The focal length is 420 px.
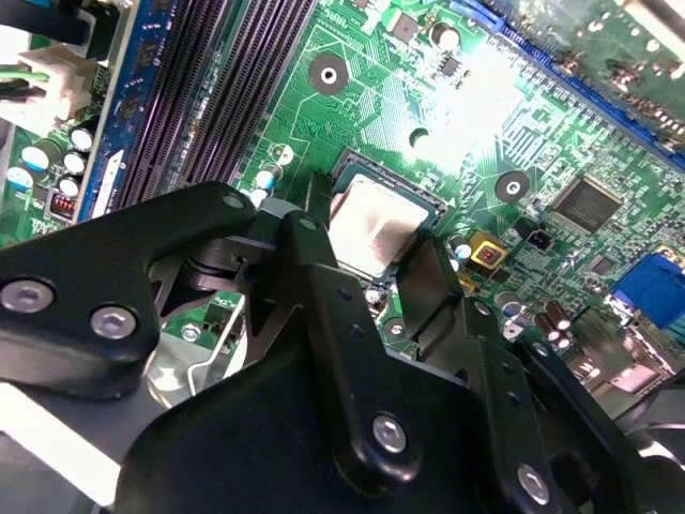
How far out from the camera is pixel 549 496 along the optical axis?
0.221 feet

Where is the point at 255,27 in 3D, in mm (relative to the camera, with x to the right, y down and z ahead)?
(-25, -65, 121)

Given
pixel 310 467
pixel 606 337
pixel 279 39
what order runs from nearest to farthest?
pixel 310 467
pixel 279 39
pixel 606 337

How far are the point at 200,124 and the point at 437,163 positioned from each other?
0.08 m

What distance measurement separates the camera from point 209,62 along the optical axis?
0.13 meters

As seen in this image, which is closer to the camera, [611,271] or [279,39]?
[279,39]

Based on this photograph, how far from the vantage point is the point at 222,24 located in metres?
0.12

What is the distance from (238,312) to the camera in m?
0.17

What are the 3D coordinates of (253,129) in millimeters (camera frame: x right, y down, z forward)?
(-29, -41, 137)

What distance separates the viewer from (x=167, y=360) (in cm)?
20.2

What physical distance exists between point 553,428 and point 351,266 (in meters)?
0.08

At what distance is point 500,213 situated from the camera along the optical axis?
0.514 ft

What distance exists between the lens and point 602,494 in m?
0.09

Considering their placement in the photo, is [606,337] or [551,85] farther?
[606,337]

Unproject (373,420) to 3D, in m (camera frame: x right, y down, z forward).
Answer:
(0.005, 0.025, 0.064)

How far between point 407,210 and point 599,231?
7.8cm

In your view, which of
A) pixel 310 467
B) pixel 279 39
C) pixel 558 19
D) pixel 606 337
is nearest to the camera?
pixel 310 467

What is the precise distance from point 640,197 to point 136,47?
171 millimetres

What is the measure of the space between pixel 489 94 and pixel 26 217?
167 millimetres

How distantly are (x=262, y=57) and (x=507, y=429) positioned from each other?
11.6cm

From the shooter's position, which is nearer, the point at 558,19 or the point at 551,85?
the point at 558,19

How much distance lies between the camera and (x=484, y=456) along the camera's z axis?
0.07 meters

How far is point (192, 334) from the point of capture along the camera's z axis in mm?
181
